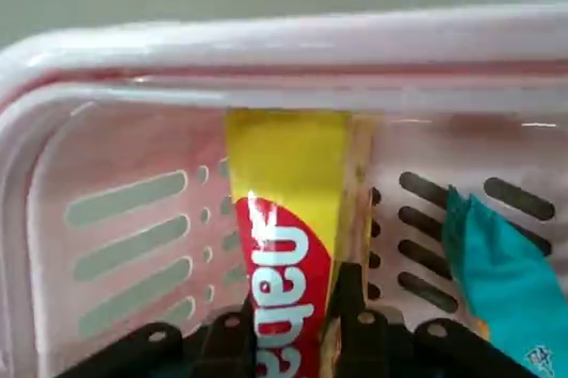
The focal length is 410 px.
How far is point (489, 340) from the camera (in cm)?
16.0
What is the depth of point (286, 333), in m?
0.111
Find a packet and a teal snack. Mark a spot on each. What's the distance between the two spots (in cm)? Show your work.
Packet: at (296, 162), depth ~ 10.8 cm
Teal snack: at (512, 292), depth ~ 15.8 cm
Offset in the image plane ~ 9.5 cm
Depth offset = 15.8 - 10.8 = 5.0 cm
Distance = sqrt(offset in the image plane**2 + depth offset**2) = sqrt(9.5**2 + 5.0**2) = 10.7 cm
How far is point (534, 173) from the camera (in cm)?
19.1
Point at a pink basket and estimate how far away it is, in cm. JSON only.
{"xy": [542, 102], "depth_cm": 5.0}
